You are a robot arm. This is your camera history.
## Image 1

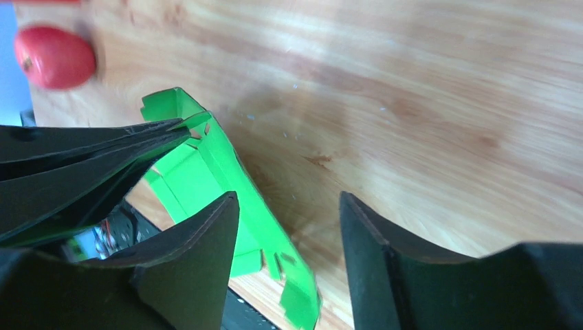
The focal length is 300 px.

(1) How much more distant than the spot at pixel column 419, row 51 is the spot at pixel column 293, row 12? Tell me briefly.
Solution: Just about 0.037 metres.
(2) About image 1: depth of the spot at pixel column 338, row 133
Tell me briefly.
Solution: 0.214 metres or so.
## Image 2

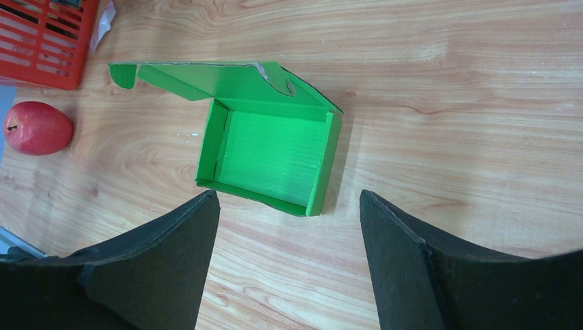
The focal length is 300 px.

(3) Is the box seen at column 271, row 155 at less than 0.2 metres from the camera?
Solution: No
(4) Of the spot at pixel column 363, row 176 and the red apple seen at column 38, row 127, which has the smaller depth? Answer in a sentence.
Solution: That's the spot at pixel column 363, row 176.
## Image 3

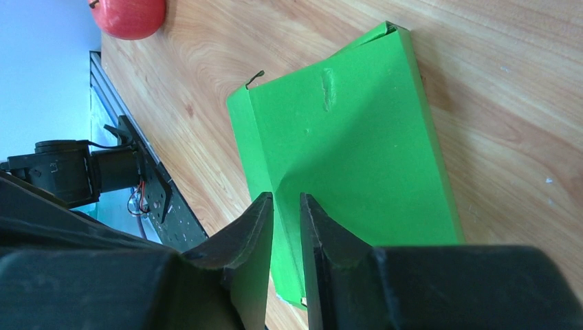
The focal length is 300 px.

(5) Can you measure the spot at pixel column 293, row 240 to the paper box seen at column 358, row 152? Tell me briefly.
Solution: Just about 0.058 metres.
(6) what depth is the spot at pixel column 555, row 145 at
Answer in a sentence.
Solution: The camera is 0.117 metres from the spot at pixel column 555, row 145.
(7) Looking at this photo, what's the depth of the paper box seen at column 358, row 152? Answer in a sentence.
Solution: I'd estimate 0.138 metres.
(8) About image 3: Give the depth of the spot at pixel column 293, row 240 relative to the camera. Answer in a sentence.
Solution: The spot at pixel column 293, row 240 sits about 0.156 metres away.
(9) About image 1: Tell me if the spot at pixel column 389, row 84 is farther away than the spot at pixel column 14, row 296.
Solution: Yes
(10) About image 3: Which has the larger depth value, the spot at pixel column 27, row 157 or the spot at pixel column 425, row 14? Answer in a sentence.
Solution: My answer is the spot at pixel column 27, row 157.
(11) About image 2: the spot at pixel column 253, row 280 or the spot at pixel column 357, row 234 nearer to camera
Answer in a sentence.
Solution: The spot at pixel column 357, row 234 is nearer the lens.
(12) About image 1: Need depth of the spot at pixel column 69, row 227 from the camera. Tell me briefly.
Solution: Maybe 0.150 metres.
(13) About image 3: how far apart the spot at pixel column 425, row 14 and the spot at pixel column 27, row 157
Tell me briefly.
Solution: Best guess: 0.432 metres.
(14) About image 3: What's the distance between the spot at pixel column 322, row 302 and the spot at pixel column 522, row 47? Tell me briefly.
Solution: approx 0.129 metres
